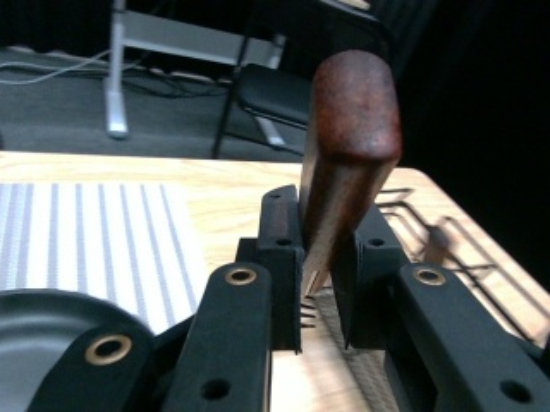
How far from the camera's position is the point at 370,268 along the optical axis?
77 millimetres

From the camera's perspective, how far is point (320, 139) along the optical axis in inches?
2.28

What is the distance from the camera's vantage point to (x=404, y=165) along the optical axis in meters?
1.630

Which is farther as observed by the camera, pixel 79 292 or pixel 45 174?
pixel 45 174

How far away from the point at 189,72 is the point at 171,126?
0.574 m

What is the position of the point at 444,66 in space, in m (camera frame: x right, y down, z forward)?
(0.635, -0.525, 1.386)

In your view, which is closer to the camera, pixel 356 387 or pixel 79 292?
pixel 79 292

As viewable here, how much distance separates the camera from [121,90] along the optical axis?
180.6 cm

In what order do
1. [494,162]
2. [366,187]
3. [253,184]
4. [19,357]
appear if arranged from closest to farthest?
[366,187]
[19,357]
[253,184]
[494,162]

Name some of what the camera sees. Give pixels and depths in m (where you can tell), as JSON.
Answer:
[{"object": "tines", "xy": [310, 309]}, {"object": "dark red wooden handle", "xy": [348, 145], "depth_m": 0.055}]

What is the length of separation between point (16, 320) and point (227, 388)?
294 millimetres

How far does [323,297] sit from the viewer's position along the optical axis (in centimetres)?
38.4

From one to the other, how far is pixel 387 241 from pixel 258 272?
2.9 cm

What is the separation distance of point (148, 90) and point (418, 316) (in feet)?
6.692

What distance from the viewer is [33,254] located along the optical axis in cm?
33.1

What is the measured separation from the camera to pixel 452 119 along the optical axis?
1.432 metres

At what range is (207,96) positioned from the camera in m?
2.031

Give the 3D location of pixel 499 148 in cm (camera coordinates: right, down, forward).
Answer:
(75.1, -19.3, 123.4)
